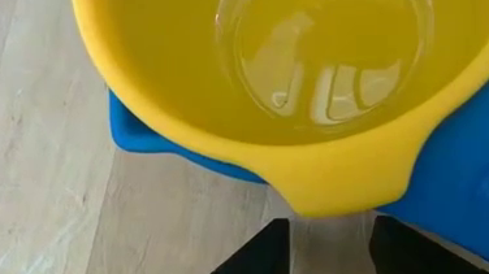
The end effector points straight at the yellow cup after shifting 1.1 centimetres to the left and 4.8 centimetres up.
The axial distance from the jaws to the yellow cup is 1.4 centimetres.
